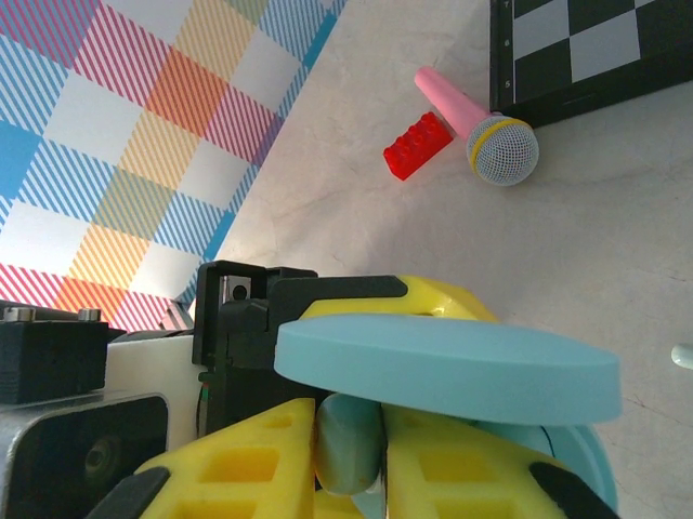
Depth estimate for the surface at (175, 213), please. 64.7 cm.
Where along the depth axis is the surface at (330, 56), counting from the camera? 58.4 cm.
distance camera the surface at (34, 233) 54.8 cm.
